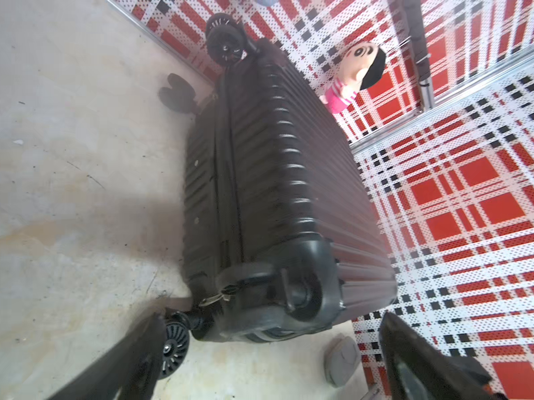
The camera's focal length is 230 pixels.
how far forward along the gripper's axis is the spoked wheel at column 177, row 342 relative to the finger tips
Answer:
The spoked wheel at column 177, row 342 is 8.8 centimeters ahead.
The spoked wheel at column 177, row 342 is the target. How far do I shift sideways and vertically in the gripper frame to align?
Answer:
Shift 10.0 centimeters left and 15.3 centimeters down.
